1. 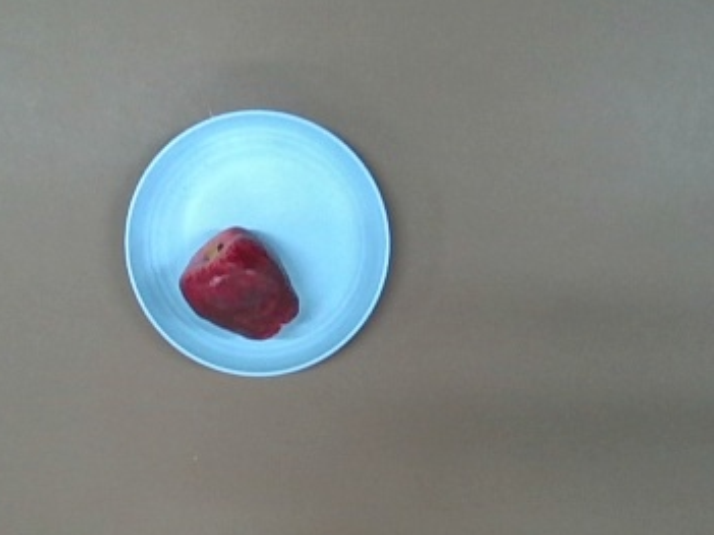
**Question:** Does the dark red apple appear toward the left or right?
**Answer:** left

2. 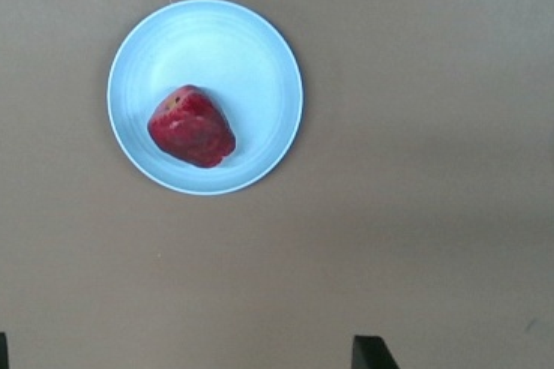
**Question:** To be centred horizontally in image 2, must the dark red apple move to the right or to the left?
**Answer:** right

